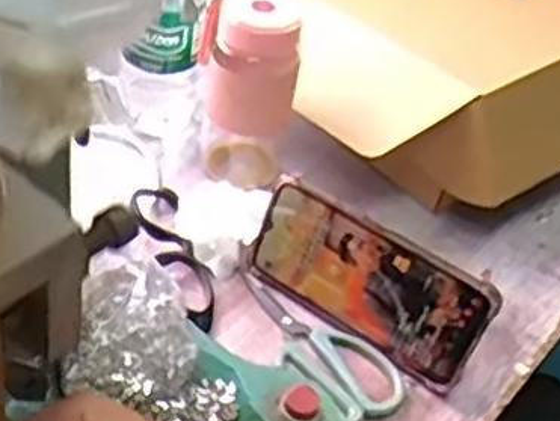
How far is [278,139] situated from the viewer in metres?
0.759

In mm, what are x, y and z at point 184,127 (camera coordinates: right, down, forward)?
(-82, -71, 790)

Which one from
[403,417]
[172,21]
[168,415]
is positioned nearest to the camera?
[168,415]

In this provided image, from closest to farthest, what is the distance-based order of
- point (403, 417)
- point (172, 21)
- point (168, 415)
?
1. point (168, 415)
2. point (403, 417)
3. point (172, 21)

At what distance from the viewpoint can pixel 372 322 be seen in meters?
0.633

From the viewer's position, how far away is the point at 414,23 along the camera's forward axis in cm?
111.6

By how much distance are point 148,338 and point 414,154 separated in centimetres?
32.2

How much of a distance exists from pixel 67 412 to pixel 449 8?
0.890 metres

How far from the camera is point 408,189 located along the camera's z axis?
0.776 meters

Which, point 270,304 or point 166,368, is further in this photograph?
point 270,304

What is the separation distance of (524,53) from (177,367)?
2.302 ft

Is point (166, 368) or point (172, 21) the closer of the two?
point (166, 368)

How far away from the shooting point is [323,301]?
25.48 inches

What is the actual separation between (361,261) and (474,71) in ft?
1.816

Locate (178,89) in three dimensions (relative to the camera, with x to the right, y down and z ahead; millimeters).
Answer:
(-82, -97, 746)

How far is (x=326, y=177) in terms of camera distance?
2.524 feet

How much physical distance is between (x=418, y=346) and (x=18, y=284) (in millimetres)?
441

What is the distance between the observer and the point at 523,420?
5.422 ft

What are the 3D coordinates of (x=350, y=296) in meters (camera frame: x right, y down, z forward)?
(0.048, 0.059, 0.636)

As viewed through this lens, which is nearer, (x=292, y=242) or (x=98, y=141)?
(x=292, y=242)

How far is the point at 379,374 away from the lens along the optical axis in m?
0.619

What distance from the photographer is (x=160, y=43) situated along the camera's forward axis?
2.366 ft
